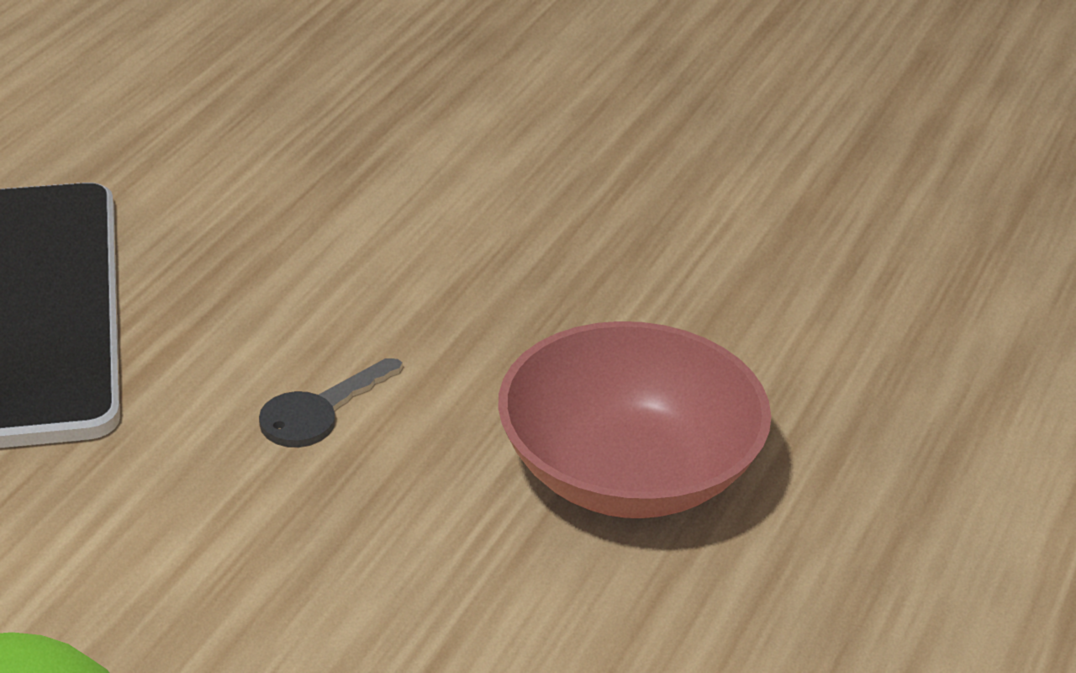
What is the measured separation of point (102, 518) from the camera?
60.7 cm

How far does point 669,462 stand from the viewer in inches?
24.84

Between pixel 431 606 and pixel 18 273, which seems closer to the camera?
pixel 431 606

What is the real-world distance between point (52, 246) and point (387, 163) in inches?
5.51

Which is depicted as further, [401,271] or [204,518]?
[401,271]

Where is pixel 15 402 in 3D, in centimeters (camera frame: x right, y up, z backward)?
(-17.3, -2.2, -63.7)

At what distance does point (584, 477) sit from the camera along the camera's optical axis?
624 mm

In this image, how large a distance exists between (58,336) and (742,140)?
29.3 centimetres

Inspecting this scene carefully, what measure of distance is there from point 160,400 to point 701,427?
18.3 centimetres

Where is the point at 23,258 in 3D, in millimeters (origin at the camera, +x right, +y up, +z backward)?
(-187, 28, -700)

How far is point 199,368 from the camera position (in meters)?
0.667

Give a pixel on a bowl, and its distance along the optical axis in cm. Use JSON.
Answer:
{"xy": [634, 416], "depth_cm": 64.8}

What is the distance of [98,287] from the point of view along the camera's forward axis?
68.8 centimetres

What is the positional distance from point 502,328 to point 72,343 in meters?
0.150

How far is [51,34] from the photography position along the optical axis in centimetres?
84.3

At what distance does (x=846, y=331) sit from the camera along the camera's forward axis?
696mm

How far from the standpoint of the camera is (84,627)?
1.871ft

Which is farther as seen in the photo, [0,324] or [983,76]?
[983,76]
